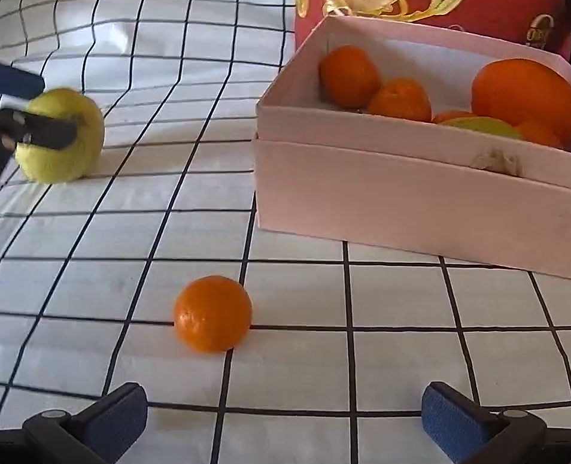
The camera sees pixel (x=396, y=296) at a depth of 19.0 cm.
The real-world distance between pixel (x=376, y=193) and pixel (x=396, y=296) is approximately 4.6 cm.
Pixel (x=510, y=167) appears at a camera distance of 17.0 cm.
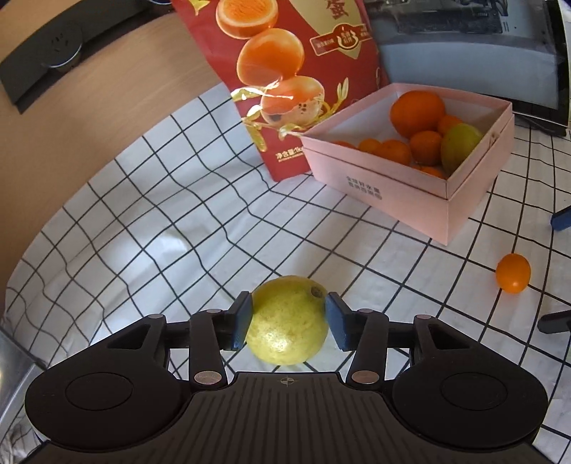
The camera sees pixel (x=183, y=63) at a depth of 28.9 cm.
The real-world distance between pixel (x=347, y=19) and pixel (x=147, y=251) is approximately 39.6 cm.
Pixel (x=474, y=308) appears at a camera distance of 15.6 cm.
